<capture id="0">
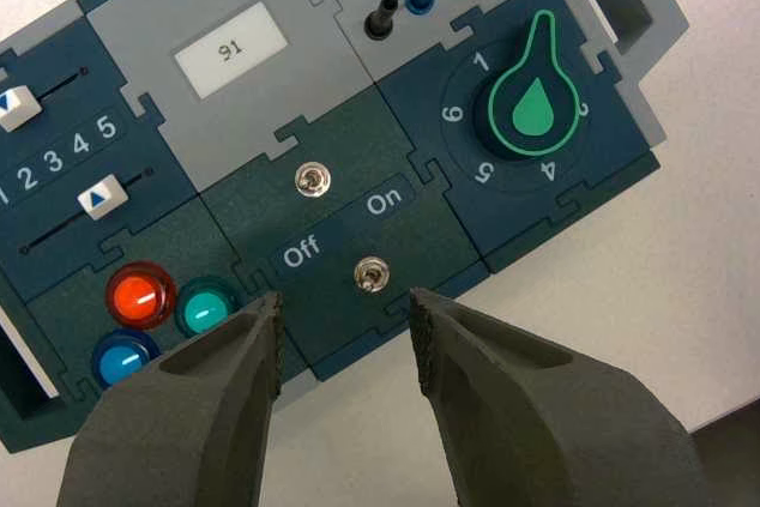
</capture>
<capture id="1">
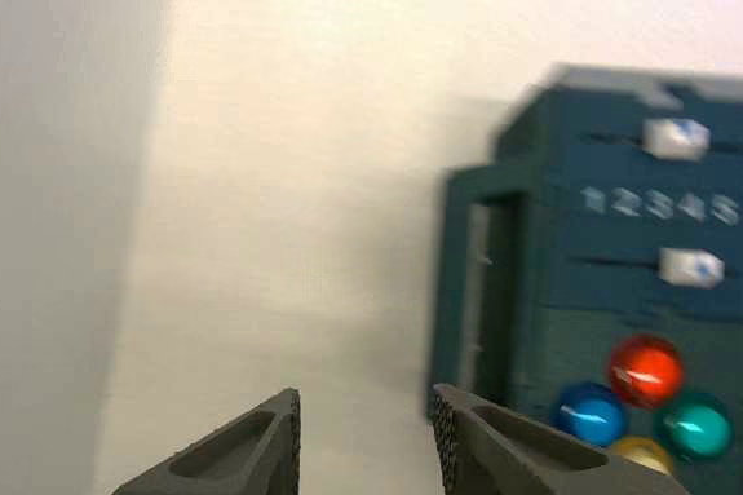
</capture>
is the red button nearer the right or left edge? right
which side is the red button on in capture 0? left
